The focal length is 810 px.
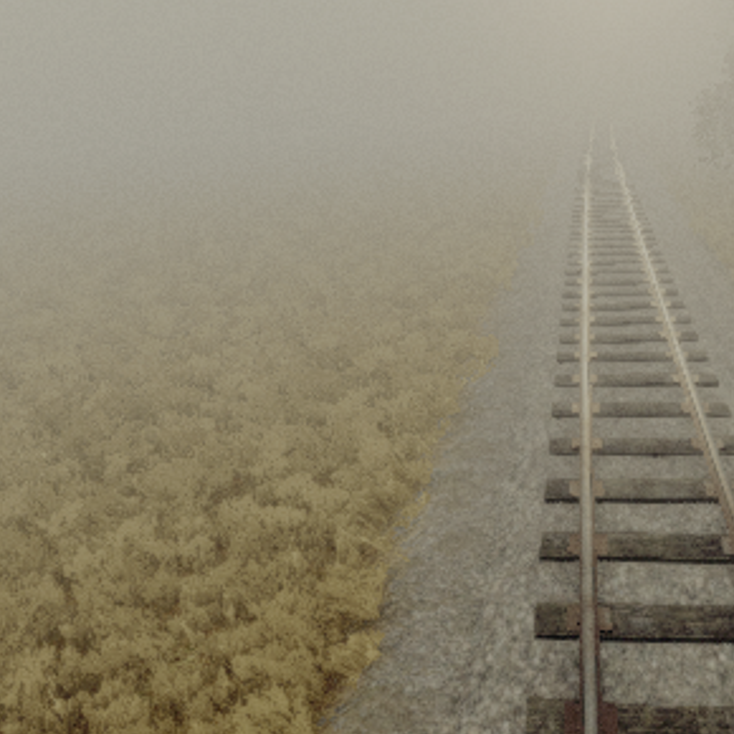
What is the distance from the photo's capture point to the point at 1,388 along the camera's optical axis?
1601 centimetres

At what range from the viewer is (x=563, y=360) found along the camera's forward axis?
13.4m

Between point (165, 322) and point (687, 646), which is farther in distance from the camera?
point (165, 322)

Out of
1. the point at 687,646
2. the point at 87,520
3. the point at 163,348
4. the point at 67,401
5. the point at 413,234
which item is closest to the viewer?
the point at 687,646

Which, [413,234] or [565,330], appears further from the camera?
[413,234]

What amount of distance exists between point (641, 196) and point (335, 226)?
11858 mm

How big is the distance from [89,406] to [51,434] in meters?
0.88

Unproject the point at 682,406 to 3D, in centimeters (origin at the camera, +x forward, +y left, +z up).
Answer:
(1097, -451, -56)

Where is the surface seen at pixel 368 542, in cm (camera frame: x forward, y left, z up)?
(919, -7, -200)

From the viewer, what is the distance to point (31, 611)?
8781 mm

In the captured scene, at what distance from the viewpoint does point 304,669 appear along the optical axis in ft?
23.8

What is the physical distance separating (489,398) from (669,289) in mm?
6729

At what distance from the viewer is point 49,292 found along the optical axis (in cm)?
2307

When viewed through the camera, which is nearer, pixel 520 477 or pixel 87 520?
pixel 520 477

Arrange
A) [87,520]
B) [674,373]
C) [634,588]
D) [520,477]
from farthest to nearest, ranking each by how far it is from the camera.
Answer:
[674,373] > [87,520] > [520,477] > [634,588]

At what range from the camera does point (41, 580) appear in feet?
31.4

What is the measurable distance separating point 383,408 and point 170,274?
43.6ft

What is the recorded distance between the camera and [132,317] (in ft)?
67.7

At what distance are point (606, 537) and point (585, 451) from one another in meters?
1.74

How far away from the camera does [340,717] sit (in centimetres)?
666

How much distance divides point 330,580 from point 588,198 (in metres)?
25.7

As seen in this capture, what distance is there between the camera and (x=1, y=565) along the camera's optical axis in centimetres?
1014
